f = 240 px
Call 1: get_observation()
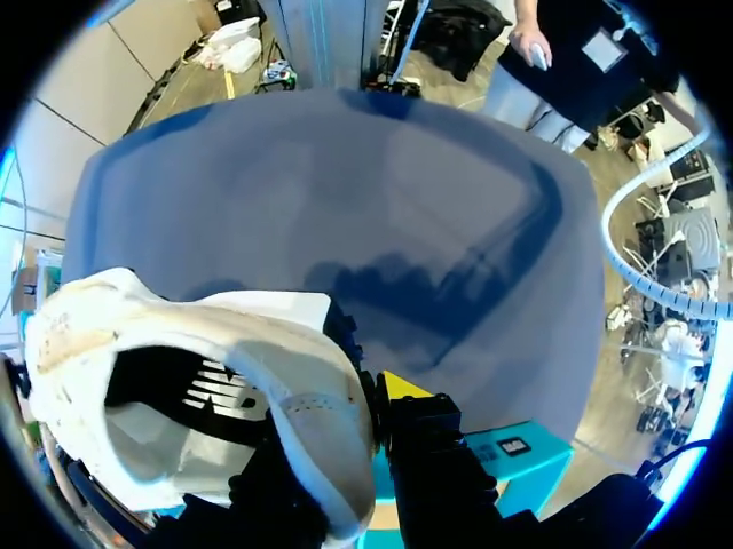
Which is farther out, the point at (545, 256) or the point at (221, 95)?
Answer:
the point at (221, 95)
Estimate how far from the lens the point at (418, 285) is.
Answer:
35.8 cm
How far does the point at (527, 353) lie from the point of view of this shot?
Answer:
36.3 cm
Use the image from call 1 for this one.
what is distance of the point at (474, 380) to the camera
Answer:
35.5 cm
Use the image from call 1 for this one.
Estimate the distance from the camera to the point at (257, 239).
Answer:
34.9 cm
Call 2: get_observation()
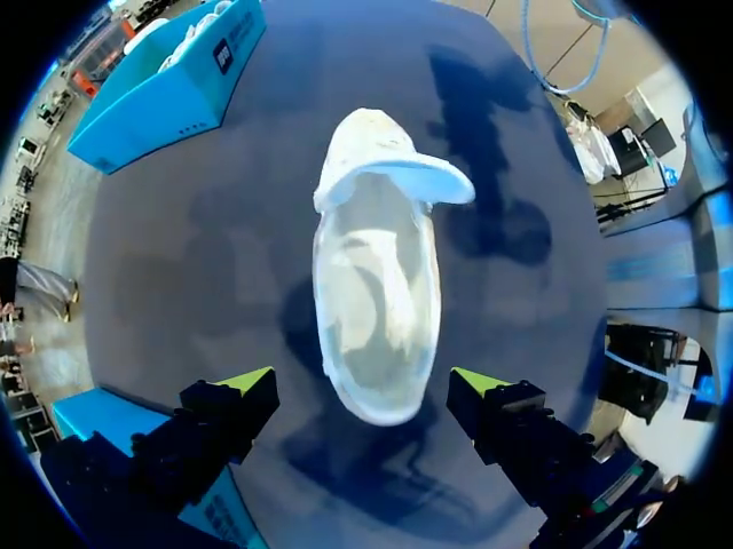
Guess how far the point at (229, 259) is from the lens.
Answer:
23.9 cm
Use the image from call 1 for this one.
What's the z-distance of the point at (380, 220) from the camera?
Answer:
36.1 cm
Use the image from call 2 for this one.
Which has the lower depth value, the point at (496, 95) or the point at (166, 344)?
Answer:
the point at (166, 344)
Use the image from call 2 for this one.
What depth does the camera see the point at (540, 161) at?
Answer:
28.2 cm
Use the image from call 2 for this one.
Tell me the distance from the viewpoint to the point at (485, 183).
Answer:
26.8 cm
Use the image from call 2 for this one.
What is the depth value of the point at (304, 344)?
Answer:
23.7 cm
